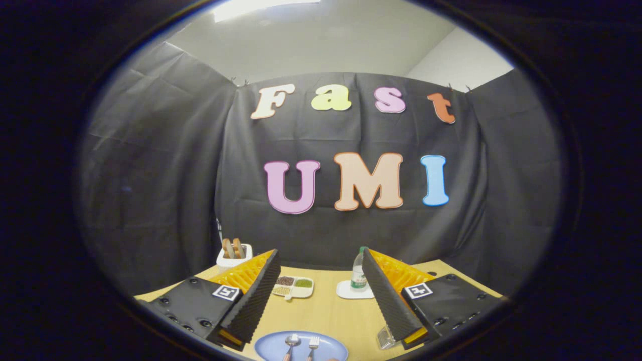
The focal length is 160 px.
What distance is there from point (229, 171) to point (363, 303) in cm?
96.8

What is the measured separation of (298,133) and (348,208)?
19.88 inches

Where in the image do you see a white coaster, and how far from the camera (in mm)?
(346, 292), 480 mm

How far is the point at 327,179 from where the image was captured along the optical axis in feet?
2.560

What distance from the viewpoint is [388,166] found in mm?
759

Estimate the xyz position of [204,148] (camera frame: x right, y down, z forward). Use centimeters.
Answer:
(-69.8, -26.0, 74.3)

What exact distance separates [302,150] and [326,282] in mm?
705

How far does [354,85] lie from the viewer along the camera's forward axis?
81.3cm

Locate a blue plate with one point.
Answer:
[273,347]

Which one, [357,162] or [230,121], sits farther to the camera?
[230,121]

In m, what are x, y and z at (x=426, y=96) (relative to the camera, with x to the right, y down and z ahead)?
(0.666, -0.678, 0.754)

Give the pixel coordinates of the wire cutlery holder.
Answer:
(385, 338)

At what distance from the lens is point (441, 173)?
2.359ft

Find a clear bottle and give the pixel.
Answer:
(357, 271)

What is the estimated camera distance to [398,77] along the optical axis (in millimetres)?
789

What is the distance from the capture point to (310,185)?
78.5cm

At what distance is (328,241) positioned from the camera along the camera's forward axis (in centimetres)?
75.8

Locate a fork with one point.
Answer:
(313, 344)

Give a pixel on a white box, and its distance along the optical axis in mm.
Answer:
(232, 255), 463 mm

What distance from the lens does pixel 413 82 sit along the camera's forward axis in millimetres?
772

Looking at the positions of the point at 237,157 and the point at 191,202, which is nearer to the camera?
the point at 191,202

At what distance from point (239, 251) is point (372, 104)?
1031 mm
